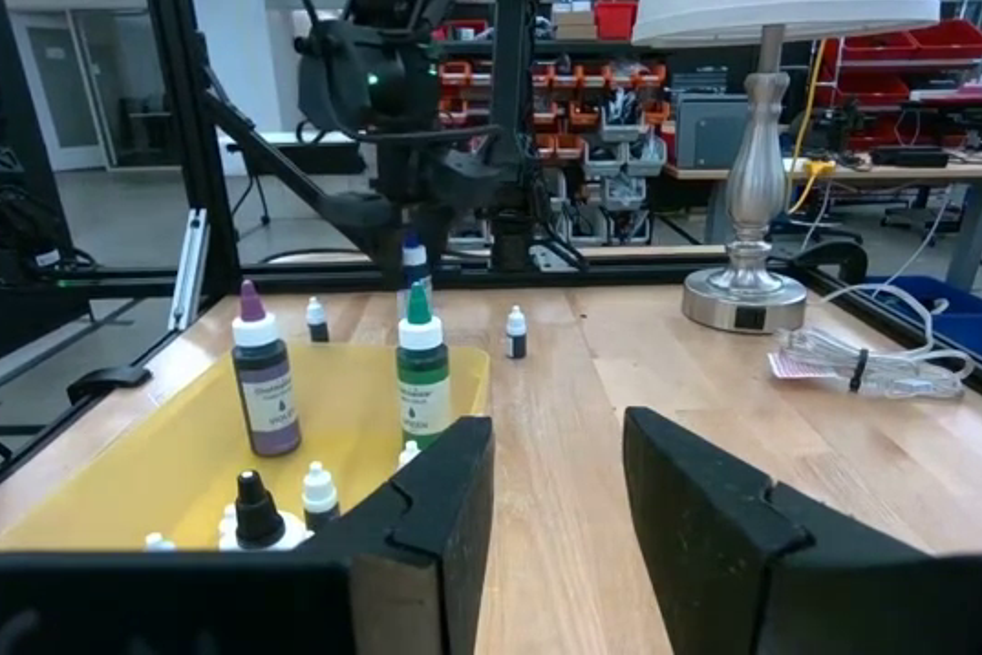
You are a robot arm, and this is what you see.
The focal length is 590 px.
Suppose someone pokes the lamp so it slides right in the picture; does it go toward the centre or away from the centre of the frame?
Away from the centre
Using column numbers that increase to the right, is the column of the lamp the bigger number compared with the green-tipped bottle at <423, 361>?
Yes
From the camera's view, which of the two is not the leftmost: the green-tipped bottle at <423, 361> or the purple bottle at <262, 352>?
The green-tipped bottle
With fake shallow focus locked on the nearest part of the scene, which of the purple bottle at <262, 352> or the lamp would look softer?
The lamp
